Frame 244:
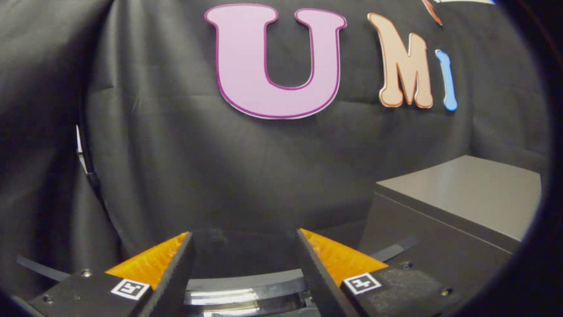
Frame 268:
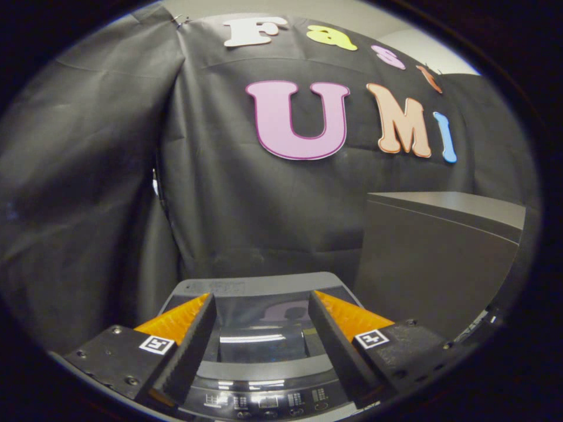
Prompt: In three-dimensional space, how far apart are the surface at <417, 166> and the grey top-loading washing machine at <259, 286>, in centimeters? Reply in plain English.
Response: The distance is about 70.1cm.

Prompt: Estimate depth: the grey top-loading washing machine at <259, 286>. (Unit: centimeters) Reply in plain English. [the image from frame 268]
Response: The depth is 33.3cm.

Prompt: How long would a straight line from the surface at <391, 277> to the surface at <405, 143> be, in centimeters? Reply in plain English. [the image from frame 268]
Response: My estimate is 53.9cm.

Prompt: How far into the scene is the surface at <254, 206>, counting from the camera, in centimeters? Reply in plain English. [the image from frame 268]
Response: Around 54.7cm.

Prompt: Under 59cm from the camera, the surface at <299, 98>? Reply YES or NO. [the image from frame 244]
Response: YES.

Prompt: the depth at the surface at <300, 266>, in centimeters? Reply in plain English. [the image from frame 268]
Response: The surface at <300, 266> sits about 60.5cm away.

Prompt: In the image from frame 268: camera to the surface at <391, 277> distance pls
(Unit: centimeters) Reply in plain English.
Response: Close to 26.5cm.

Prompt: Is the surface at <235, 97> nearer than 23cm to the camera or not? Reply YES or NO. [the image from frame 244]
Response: NO.

